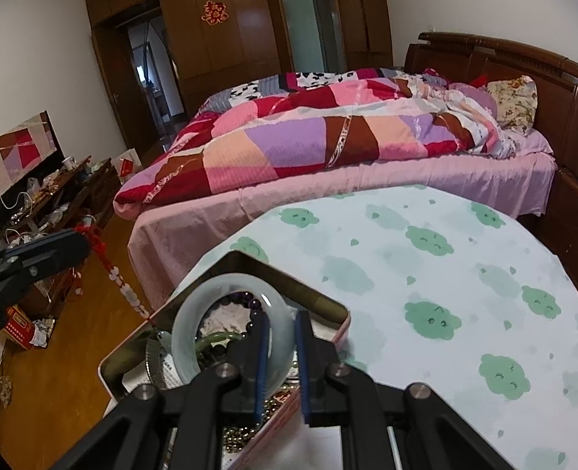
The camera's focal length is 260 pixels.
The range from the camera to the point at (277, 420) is 15 centimeters.
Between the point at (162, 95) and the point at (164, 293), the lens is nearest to the point at (164, 293).
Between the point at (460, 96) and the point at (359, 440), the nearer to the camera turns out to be the point at (359, 440).
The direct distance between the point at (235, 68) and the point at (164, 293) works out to 274 centimeters.
